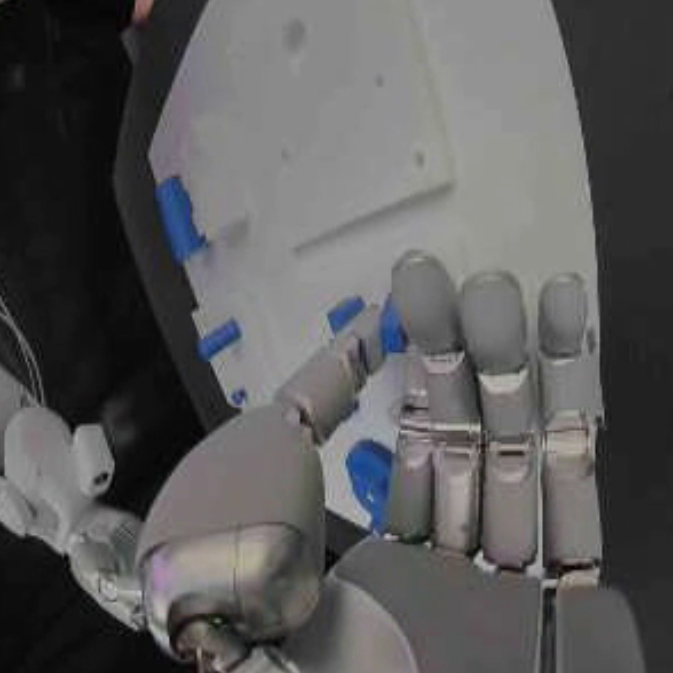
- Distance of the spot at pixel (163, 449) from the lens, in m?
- around 0.606 m
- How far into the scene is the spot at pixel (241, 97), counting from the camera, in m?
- around 0.173 m
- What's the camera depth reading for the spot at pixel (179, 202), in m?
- around 0.259 m
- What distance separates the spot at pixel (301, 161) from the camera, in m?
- around 0.155 m
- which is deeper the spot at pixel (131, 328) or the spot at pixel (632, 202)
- the spot at pixel (131, 328)
